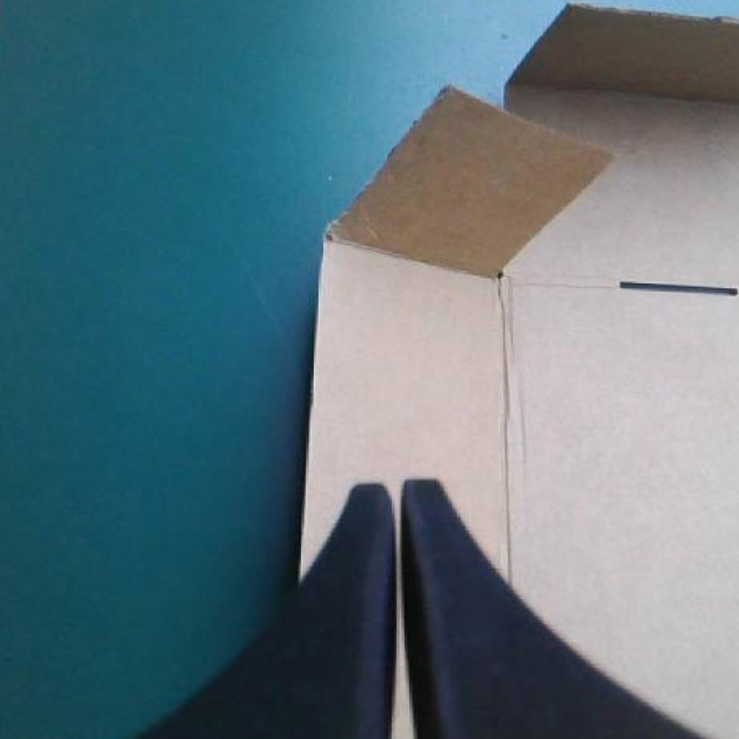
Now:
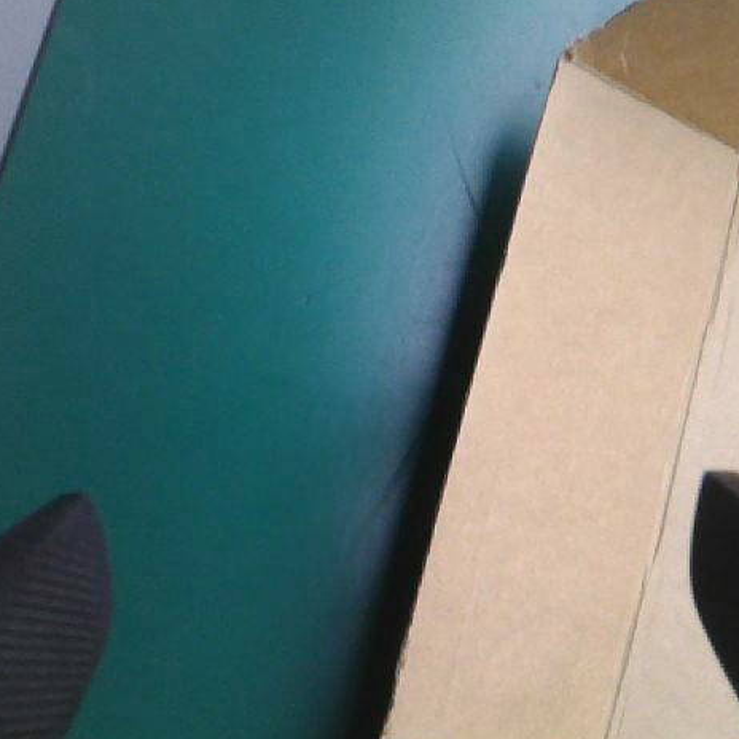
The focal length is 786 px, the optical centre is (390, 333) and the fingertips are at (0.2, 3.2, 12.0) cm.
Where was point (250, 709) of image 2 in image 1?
out of view
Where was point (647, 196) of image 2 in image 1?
[425, 328]
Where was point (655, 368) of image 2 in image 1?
[468, 462]
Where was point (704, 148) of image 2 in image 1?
[464, 283]
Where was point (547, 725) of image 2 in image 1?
out of view
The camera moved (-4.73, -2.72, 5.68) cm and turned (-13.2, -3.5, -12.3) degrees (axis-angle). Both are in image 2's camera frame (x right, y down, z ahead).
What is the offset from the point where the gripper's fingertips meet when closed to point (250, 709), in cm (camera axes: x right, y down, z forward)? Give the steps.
Match in image 1: out of view, so can't triangulate
Depth: about 28.9 cm
Right of the camera = (x - centre x) * depth / focal length = (250 - 390) * 28.9 / 786 = -5.1 cm
Down from the camera = (y - centre y) * depth / focal length = (709 - 333) * 28.9 / 786 = 13.8 cm
From the fingertips = (right, down, depth) - fingertips = (-5.1, 13.8, 28.9) - (0.2, 3.2, 12.0) = (-5.3, 10.6, 16.9) cm
Between the fingers? no
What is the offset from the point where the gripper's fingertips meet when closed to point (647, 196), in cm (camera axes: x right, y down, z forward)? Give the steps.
Match in image 1: (425, 328)
Lens distortion: small
With the camera's turn undone = (425, 328) rotated by (13.2, 3.5, 12.3) degrees = (495, 158)
Parallax in x = 495 - 647 = -152 px
Pixels from centre = 495 - 390 = 105 px
Depth = (focal length * move right - pixels from centre * move ahead) / parallax = (786 * (-4.73) - 105 * 5.68) / (-152) = (-3717.78 - 596.4) / (-152) = -4314.18 / (-152) = 28.4 cm
Right of the camera = (x - centre x) * depth / focal length = (647 - 390) * 28.4 / 786 = 9.3 cm
Down from the camera = (y - centre y) * depth / focal length = (196 - 333) * 28.4 / 786 = -5.0 cm
From the fingertips = (right, down, depth) - fingertips = (9.3, -5.0, 28.4) - (0.2, 3.2, 12.0) = (9.1, -8.2, 16.4) cm
Between the fingers? no
